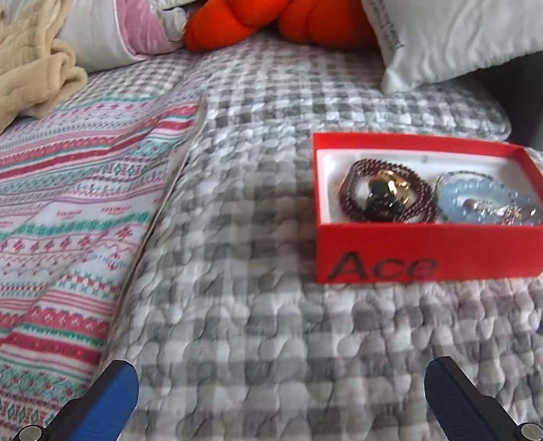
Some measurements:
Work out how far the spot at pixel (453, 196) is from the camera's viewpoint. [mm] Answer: About 206 mm
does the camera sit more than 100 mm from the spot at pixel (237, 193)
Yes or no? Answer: Yes
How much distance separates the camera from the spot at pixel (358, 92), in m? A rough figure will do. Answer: About 0.43 m
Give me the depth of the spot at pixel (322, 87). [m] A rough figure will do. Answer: About 0.45 m
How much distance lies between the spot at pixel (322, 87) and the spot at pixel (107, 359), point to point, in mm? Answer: About 426 mm
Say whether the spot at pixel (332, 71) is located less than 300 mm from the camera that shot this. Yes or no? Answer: No
